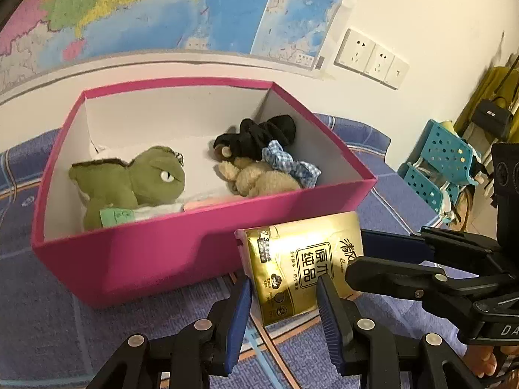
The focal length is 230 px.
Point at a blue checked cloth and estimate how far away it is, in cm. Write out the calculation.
Pixel: (306, 173)
Edge pixels: (264, 147), (316, 182)
Span in pixels = √((316 - 264)² + (182 - 147)²) = 63 px
Actual span ≈ 7.4 cm
Depth = focal length × actual span / span in pixels = 230 × 7.4 / 63 = 27.0 cm
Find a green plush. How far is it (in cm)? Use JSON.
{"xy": [152, 179], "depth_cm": 19.3}
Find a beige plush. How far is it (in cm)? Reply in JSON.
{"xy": [254, 179], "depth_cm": 26.2}
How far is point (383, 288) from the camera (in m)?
0.103
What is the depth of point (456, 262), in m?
0.134
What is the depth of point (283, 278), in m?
0.117
